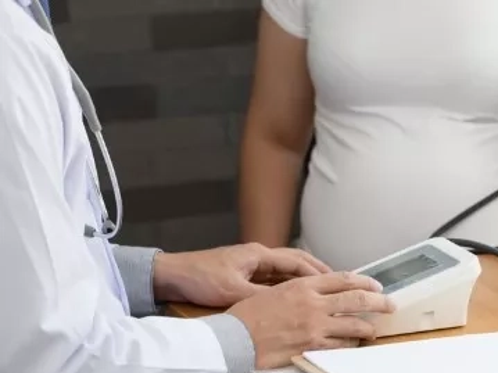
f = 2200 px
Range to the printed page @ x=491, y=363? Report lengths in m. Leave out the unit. 1.951
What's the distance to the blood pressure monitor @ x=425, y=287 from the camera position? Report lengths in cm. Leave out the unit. 208.5
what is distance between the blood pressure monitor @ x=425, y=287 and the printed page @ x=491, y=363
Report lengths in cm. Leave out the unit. 16.1
